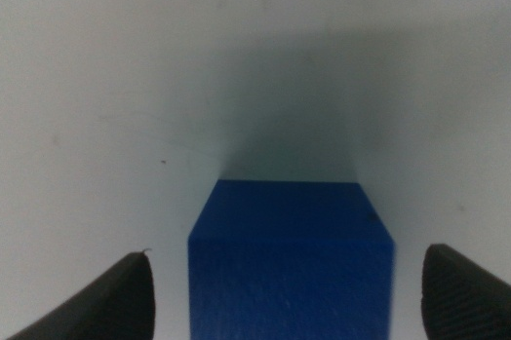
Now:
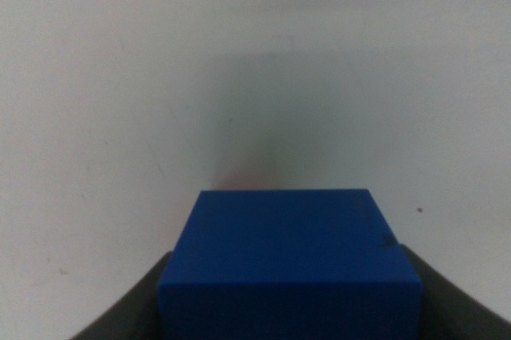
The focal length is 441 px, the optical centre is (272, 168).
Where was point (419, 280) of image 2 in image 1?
on the gripper
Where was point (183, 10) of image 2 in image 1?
out of view
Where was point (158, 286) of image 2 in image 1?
on the gripper
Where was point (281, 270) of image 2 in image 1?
moved
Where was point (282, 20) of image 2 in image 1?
out of view
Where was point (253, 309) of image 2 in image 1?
moved
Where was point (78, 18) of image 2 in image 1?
out of view
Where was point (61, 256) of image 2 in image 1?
out of view
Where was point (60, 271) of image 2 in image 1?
out of view
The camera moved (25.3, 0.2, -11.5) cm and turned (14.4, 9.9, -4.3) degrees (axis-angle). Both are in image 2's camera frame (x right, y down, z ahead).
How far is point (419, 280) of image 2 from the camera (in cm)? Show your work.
Same point in image 1: it moves with the camera, so can't triangulate
Depth by eye ~ 9.6 cm
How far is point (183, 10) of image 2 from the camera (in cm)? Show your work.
Same point in image 1: out of view, so can't triangulate
Depth by eye ~ 29.7 cm
